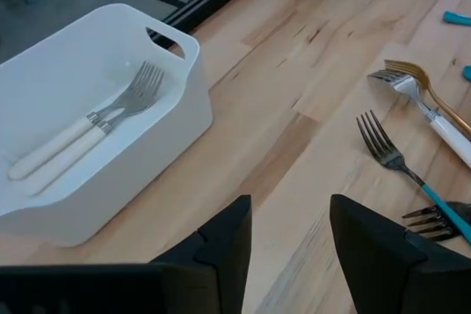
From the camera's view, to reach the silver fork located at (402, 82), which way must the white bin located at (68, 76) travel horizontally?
right

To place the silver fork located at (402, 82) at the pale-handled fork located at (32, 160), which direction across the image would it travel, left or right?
left

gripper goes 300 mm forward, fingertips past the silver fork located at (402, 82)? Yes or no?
yes

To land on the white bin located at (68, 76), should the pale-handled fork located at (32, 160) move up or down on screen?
up

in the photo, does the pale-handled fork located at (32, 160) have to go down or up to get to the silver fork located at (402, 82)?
up

